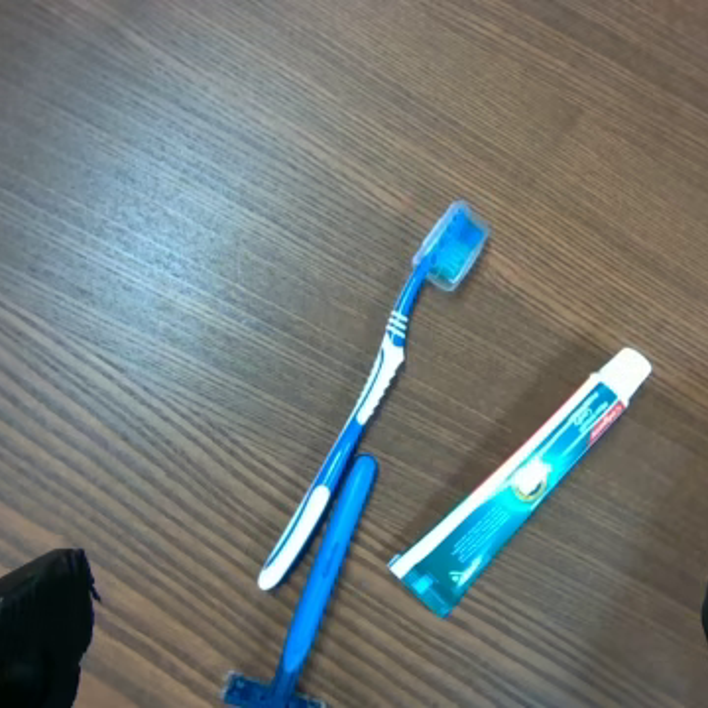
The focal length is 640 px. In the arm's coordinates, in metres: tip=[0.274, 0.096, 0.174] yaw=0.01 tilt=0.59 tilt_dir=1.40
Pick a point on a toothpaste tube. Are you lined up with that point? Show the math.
Toothpaste tube: pixel (437, 569)
Spot straight below the gripper: (347, 487)
Error right in the picture ≈ 0.040 m
Error up in the picture ≈ -0.035 m
Picture right, in the arm's axes = (cos(yaw), sin(yaw)) = (cos(0.01), sin(0.01)) = (1.000, 0.010)
Picture up, in the arm's axes = (-sin(yaw), cos(yaw)) = (-0.010, 1.000)
Move = error right × picture right + error up × picture up = 0.040 × (1.000, 0.010) + (-0.035) × (-0.010, 1.000) = (0.040, -0.035) m
New position = tip + move = (0.274, 0.096) + (0.040, -0.035) = (0.314, 0.061) m
Distance to move = √(0.040² + (-0.035)²) = 0.053 m
Lined up (within 0.02 m)? 0.053 ≥ 0.02, so no
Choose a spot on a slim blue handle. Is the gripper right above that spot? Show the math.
Slim blue handle: pixel (333, 549)
Spot straight below the gripper: (347, 487)
Error right in the picture ≈ -0.005 m
Error up in the picture ≈ -0.026 m
Picture right, in the arm's axes = (cos(yaw), sin(yaw)) = (cos(0.01), sin(0.01)) = (1.000, 0.010)
Picture up, in the arm's axes = (-sin(yaw), cos(yaw)) = (-0.010, 1.000)
Move = error right × picture right + error up × picture up = -0.005 × (1.000, 0.010) + (-0.026) × (-0.010, 1.000) = (-0.005, -0.026) m
New position = tip + move = (0.274, 0.096) + (-0.005, -0.026) = (0.269, 0.070) m
Distance to move = √((-0.005)² + (-0.026)²) = 0.026 m
Lined up (within 0.02 m)? 0.026 ≥ 0.02, so no
